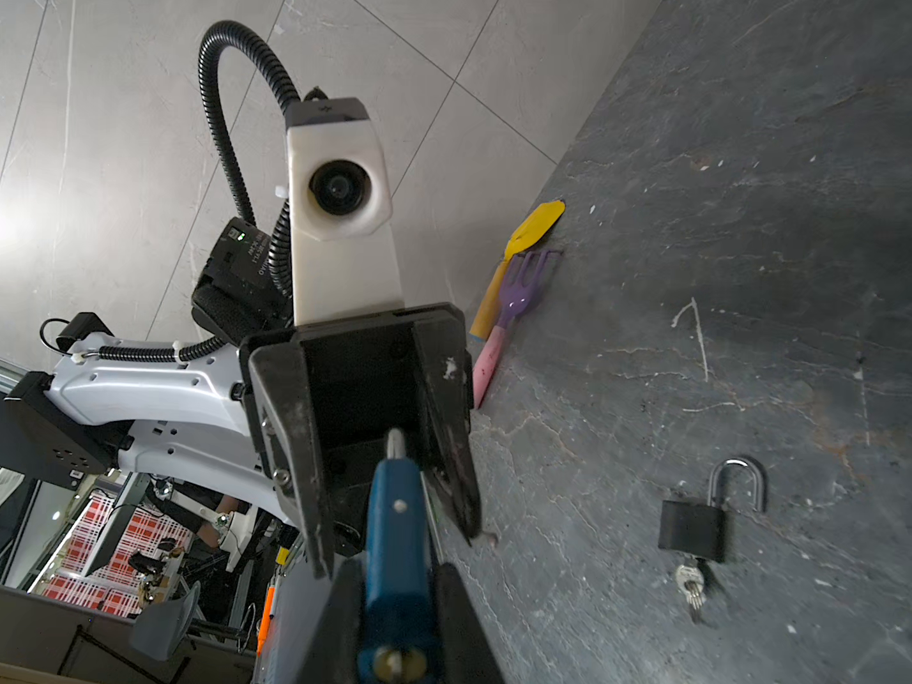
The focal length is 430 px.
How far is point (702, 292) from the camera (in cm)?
32.6
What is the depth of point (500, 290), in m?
0.57
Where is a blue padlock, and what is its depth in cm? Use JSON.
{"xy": [396, 516], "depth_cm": 8.7}
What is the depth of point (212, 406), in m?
0.32
